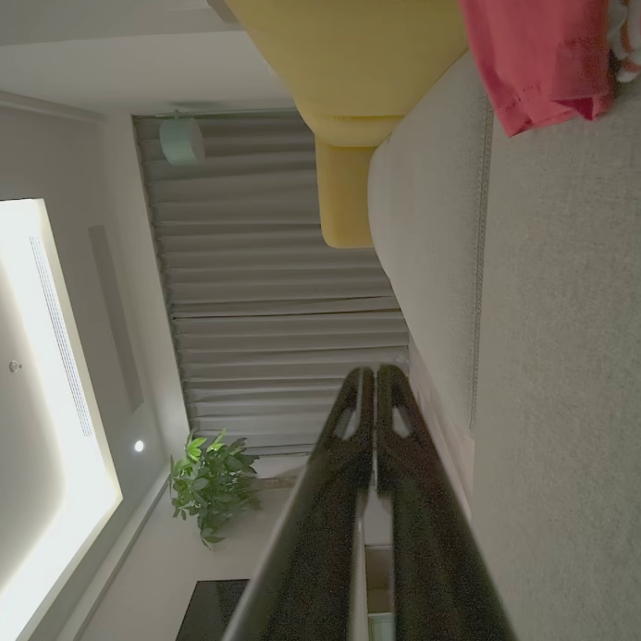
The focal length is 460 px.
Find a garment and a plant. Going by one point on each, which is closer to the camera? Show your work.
Garment: at (511, 22), depth ~ 20.0 cm
Plant: at (211, 475), depth ~ 337.7 cm
Compare the depths: 20.0 < 337.7
Answer: garment
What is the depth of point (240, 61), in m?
1.976
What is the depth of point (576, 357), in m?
0.221
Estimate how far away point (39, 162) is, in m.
2.730
